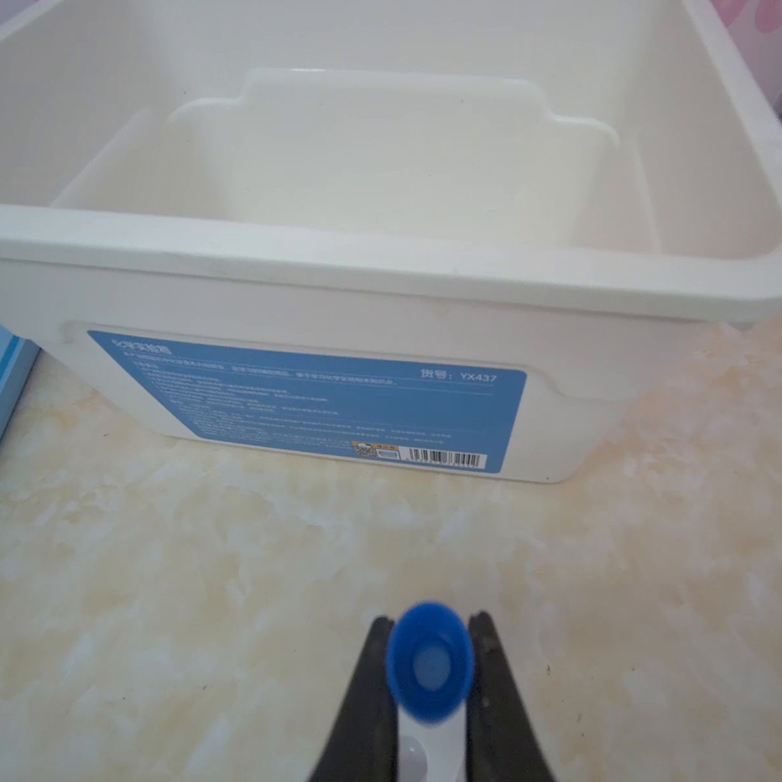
What is the distance between the camera and the blue lid at 427,647? Answer in centimetres.
=> approx. 8 cm
Please tell me the depth of the white bin as seen from the camera. Answer in centimetres.
=> approx. 31 cm
